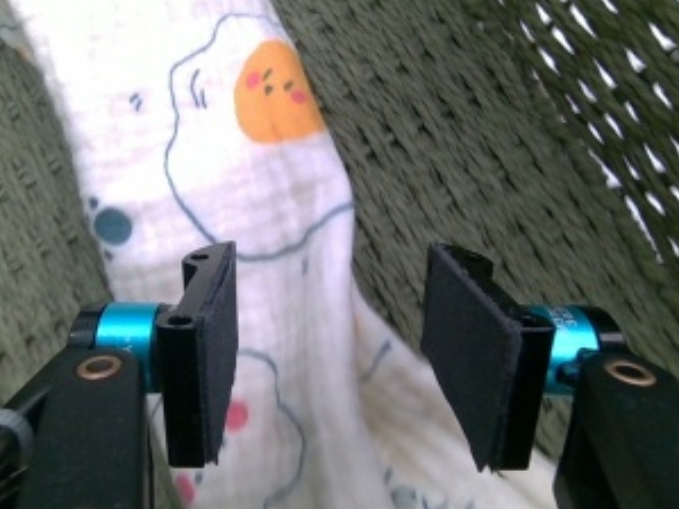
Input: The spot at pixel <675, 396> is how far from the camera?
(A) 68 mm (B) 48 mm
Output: A
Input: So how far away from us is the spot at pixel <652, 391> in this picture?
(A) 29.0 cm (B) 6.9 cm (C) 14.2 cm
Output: B
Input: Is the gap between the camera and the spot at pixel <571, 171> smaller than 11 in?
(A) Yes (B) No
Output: A
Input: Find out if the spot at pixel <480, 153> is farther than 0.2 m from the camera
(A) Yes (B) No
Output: B
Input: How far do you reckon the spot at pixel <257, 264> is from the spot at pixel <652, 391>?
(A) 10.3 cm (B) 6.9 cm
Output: A
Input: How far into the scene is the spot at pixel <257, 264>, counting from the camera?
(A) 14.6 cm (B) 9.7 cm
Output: A
